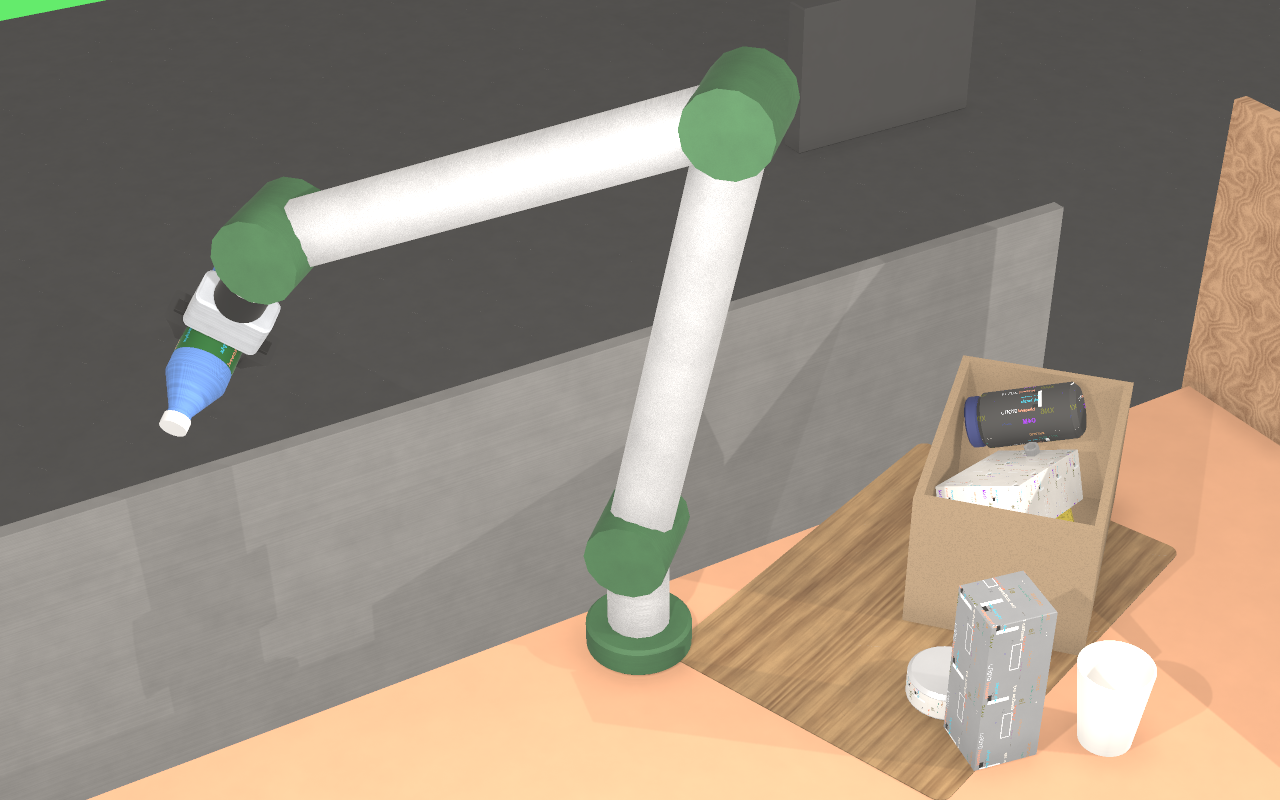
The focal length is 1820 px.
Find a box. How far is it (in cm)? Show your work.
Position in the image: (999, 669)
Opposite edges: (989, 766), (1011, 573)
Size in the image = √((1011 - 989)² + (766 - 573)²) = 194 px
True size ≈ 20.5 cm
Depth = focal length × true size / size in the image = 1820 × 20.5 / 194 = 192.3 cm
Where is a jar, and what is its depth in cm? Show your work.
Position in the image: (1025, 415)
Opposite edges: (965, 422), (1085, 408)
Size in the image = √((1085 - 965)² + (422 - 408)²) = 121 px
True size ≈ 13.7 cm
Depth = focal length × true size / size in the image = 1820 × 13.7 / 121 = 206.1 cm
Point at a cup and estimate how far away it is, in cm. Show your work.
Position in the image: (1112, 695)
Opposite edges: (1117, 641), (1117, 755)
Size in the image = 755 - 641 = 114 px
True size ≈ 11.5 cm
Depth = focal length × true size / size in the image = 1820 × 11.5 / 114 = 183.6 cm
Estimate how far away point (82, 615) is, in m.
2.082
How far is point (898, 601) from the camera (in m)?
2.068
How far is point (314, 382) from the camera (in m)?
3.952
